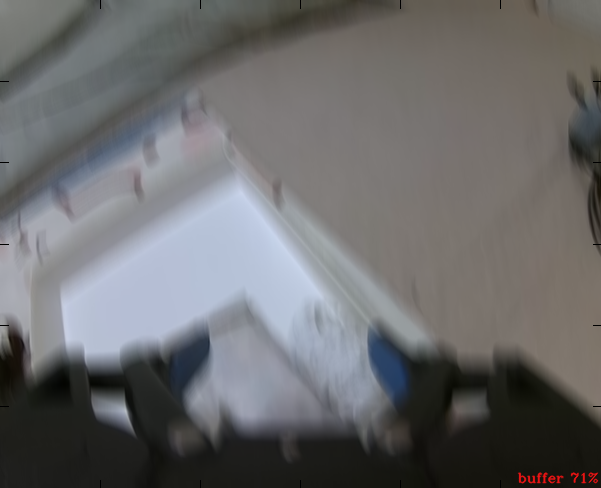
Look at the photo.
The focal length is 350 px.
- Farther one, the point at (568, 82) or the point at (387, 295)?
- the point at (568, 82)
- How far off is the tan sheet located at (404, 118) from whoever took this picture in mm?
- around 424 millimetres
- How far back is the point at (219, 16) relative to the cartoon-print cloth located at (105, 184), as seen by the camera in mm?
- around 151 millimetres
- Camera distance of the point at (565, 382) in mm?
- around 196 millimetres
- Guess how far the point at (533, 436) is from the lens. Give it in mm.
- around 48 millimetres
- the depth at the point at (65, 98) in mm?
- around 543 millimetres
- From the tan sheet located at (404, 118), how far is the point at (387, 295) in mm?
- around 278 millimetres
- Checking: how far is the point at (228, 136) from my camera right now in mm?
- around 416 millimetres
